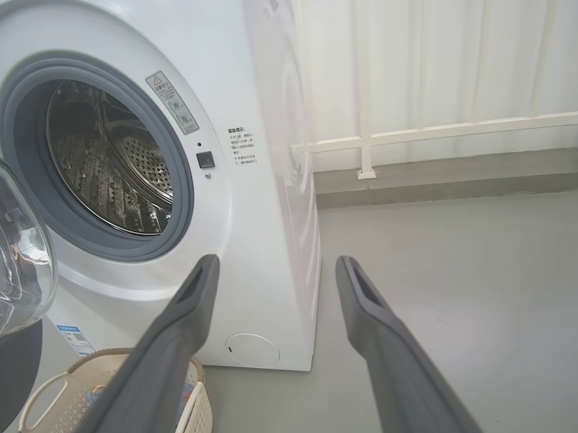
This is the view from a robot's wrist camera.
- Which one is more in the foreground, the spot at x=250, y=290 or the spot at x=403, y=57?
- The spot at x=250, y=290
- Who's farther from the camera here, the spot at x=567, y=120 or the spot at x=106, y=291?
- The spot at x=567, y=120
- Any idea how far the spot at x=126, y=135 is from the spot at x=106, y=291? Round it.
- Roughly 45 cm
